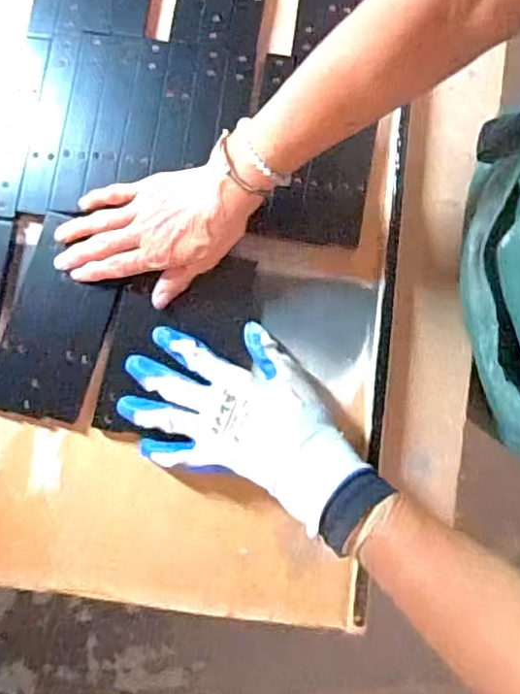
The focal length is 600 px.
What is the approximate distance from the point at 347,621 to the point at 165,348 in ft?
0.929

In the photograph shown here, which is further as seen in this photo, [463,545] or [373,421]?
[373,421]

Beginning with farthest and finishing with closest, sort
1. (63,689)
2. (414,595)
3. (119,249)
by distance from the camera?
(63,689) > (119,249) > (414,595)

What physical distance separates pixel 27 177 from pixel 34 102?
0.258 feet

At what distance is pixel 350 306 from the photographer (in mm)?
578

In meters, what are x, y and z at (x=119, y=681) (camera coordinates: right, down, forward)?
(-0.292, 0.676, 1.407)

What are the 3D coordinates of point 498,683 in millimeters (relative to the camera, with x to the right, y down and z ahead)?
(137, 189, 387)

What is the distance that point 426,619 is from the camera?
419 mm

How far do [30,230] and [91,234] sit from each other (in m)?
0.078

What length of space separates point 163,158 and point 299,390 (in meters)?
0.258

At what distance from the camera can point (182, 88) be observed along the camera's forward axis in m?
0.569

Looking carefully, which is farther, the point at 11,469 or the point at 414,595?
the point at 11,469

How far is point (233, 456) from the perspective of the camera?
0.509 meters

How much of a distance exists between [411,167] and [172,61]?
0.264m

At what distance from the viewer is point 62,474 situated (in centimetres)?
57.6

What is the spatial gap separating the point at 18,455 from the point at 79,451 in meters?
0.055

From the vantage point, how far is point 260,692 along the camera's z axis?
1.449m

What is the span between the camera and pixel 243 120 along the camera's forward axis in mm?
469

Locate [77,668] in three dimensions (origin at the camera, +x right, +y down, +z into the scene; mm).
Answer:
(-387, 658, 1426)

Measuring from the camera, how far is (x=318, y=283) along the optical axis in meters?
0.575

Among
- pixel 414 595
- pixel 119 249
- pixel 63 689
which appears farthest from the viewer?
pixel 63 689

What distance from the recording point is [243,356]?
0.569 metres

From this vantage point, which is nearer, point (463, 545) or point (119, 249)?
point (463, 545)
